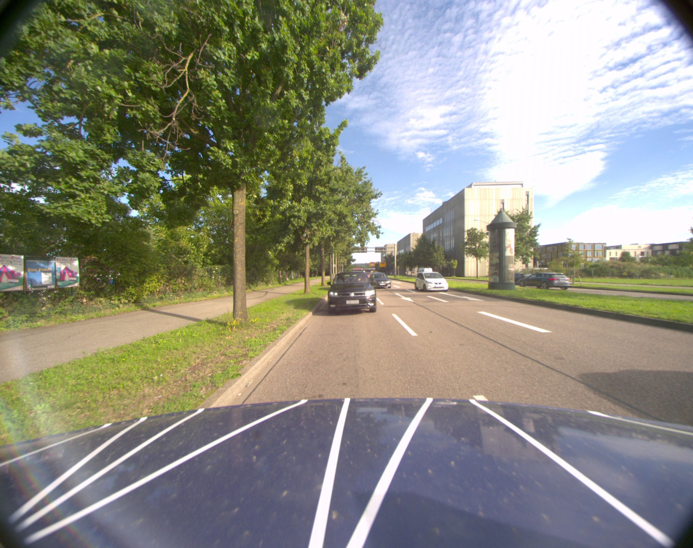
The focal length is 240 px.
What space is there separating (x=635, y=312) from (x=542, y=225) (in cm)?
3332

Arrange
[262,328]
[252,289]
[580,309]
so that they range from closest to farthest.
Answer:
[262,328], [580,309], [252,289]

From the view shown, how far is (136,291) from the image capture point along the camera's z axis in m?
9.02

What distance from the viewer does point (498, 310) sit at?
9690mm

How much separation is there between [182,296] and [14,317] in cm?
606

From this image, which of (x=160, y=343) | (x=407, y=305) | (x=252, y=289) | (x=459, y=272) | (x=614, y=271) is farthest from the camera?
(x=459, y=272)

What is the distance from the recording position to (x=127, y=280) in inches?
344

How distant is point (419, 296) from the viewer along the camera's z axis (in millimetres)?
16055

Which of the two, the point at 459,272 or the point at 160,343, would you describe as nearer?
the point at 160,343

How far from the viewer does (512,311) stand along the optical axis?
9580 millimetres

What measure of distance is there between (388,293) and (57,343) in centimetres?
1600

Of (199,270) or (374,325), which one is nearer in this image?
(374,325)

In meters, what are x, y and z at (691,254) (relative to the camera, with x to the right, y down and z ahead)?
(22.89, -1.48, 16.21)

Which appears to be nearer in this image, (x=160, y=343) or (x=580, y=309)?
(x=160, y=343)

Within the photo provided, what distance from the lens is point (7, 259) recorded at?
19.6ft

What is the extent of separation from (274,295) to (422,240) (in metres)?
64.4

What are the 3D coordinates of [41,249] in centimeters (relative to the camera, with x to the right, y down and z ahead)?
(-868, -78, 689)

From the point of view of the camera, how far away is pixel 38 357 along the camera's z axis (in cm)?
447

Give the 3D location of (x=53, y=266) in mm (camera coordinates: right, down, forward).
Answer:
(-7959, -284, 6570)

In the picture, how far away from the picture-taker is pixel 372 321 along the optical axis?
8456mm

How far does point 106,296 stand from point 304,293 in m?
11.4

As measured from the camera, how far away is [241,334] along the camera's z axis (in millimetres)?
6014

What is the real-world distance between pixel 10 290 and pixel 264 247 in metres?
10.9
